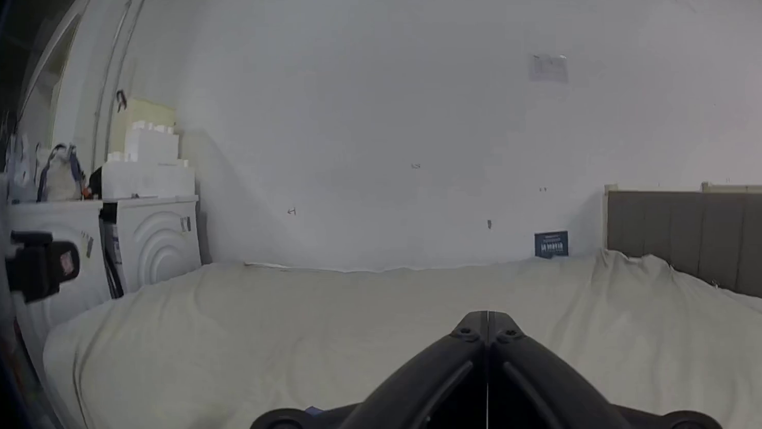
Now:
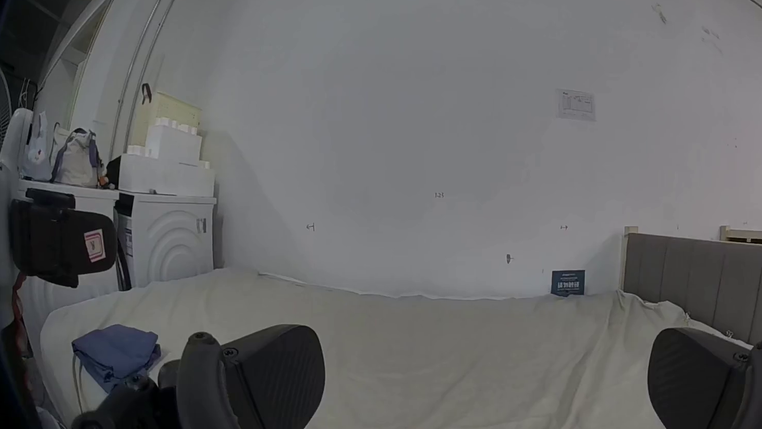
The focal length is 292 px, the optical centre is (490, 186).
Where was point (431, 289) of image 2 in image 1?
[415, 261]
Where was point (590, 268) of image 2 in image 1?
[572, 228]
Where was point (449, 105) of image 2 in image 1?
[419, 77]
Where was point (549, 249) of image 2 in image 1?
[530, 212]
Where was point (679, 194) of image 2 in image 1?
[658, 152]
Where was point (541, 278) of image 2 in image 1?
[524, 242]
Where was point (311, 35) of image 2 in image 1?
[278, 21]
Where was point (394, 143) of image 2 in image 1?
[366, 119]
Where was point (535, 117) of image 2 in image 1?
[506, 81]
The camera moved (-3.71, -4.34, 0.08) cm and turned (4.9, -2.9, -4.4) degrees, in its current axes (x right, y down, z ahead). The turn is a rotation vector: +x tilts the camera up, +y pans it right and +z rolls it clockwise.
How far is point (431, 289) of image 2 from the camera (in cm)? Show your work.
Same point in image 1: (415, 261)
Lens distortion: small
Without the rotation = (415, 261) rotated by (-4.9, 2.9, 4.4) degrees = (422, 282)
Disparity in x = 422 - 431 = -9 px, too small to triangulate
Estimated depth ≈ 129.7 cm
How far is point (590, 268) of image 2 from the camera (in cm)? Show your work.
Same point in image 1: (572, 228)
Lens distortion: small
Without the rotation = (572, 228) rotated by (-4.9, 2.9, 4.4) degrees = (585, 262)
Disparity in y = 262 - 268 = -6 px, too small to triangulate
Estimated depth ≈ 140.1 cm
